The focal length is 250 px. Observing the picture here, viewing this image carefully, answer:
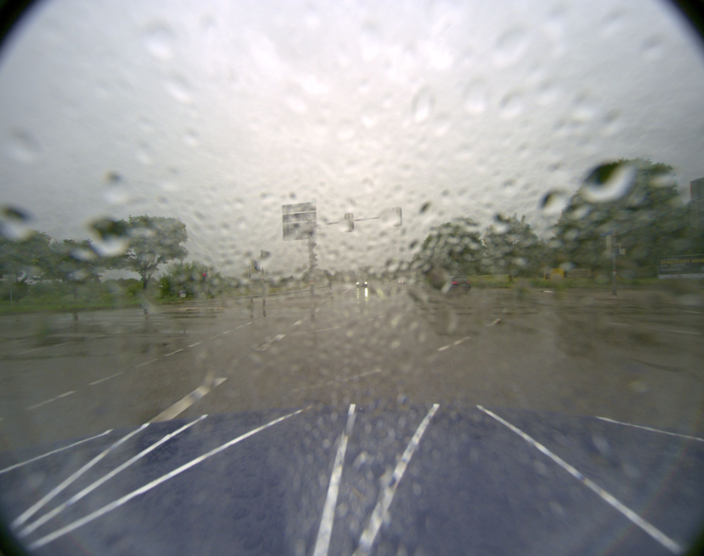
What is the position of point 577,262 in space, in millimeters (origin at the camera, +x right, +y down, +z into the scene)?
(49160, -3944, 54323)

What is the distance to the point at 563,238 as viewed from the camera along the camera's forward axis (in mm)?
26479

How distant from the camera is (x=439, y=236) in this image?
164 ft

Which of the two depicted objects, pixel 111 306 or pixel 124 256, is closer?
pixel 111 306

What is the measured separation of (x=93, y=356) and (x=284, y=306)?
933 centimetres

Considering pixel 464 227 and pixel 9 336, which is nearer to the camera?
pixel 9 336

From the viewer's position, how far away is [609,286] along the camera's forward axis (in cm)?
2403

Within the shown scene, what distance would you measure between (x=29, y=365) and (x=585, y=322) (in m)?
14.7

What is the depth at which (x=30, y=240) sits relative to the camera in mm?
28466

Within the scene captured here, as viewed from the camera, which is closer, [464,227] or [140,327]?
[140,327]

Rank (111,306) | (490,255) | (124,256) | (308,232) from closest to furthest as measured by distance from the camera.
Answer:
(308,232), (111,306), (124,256), (490,255)

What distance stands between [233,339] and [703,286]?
3320cm

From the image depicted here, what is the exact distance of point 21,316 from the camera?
1725 cm

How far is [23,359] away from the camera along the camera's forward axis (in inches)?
239

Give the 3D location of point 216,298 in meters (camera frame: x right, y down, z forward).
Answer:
(-16.02, 2.05, 28.86)

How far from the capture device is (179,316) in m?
12.9

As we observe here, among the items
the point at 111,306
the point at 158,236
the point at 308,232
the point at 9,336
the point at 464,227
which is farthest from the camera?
the point at 464,227

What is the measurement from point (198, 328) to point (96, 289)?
98575 mm

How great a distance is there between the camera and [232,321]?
35.1 ft

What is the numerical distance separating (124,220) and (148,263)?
17.8 ft

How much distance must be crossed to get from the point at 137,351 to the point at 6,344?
5.56 m

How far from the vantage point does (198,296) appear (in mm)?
33079

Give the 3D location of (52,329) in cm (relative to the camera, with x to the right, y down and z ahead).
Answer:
(-1273, 204, 1043)
